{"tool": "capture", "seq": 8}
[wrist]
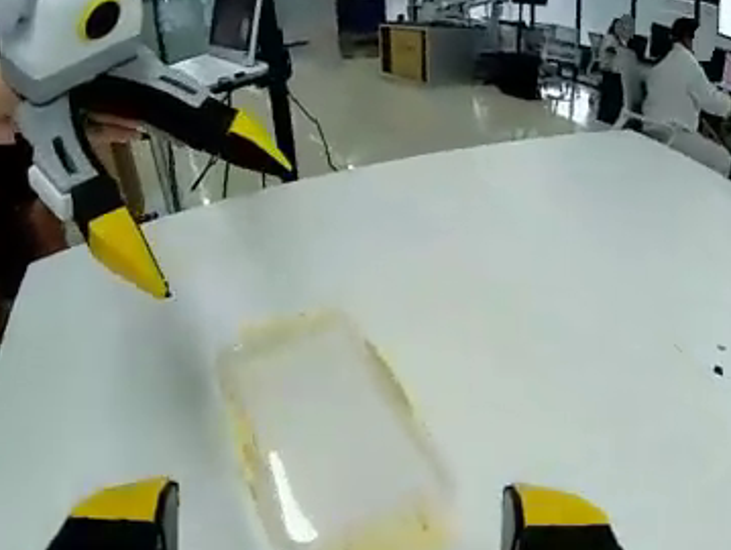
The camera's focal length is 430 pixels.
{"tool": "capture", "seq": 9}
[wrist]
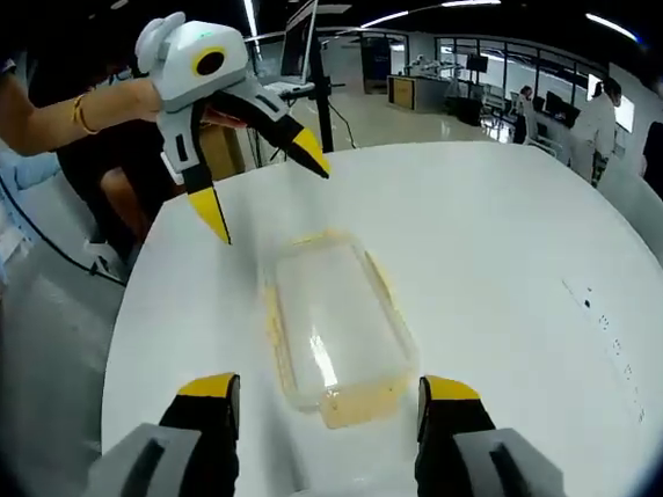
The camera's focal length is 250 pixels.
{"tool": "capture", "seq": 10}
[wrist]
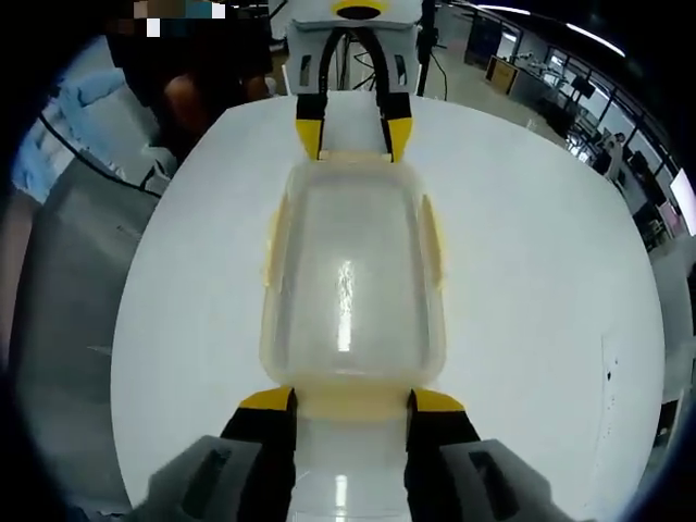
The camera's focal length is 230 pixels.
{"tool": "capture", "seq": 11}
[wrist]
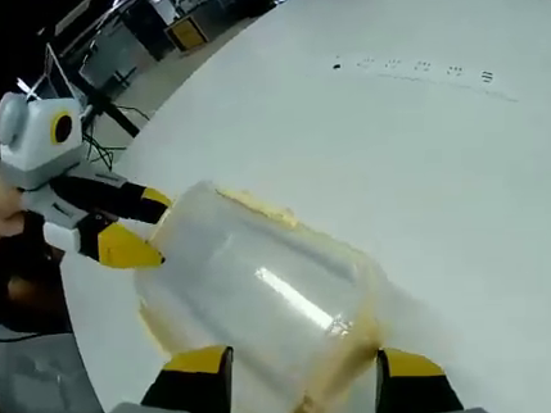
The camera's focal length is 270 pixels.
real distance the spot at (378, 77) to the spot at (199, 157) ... 10.5 inches.
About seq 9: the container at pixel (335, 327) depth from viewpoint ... 7.9 inches.
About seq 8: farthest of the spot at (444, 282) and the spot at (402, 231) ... The spot at (402, 231).
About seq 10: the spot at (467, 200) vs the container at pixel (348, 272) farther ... The spot at (467, 200).
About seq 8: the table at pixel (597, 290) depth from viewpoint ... 14.2 inches.
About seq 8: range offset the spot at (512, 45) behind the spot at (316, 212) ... 152.0 inches.
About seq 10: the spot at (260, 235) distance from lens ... 7.2 inches.
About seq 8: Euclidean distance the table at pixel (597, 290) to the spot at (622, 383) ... 4.5 inches.
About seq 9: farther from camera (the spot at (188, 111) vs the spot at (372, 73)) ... The spot at (372, 73).
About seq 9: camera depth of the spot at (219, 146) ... 56.4 inches.
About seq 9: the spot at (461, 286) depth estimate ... 8.7 inches.
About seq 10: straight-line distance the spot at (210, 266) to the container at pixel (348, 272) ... 4.8 inches.
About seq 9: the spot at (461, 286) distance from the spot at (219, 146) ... 65.9 inches.
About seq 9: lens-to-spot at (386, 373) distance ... 6.6 inches.
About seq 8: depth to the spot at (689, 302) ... 13.4 inches.
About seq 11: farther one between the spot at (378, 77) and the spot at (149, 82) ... The spot at (149, 82).
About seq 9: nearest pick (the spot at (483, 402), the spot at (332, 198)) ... The spot at (483, 402).
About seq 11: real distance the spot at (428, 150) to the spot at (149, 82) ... 210.0 inches.
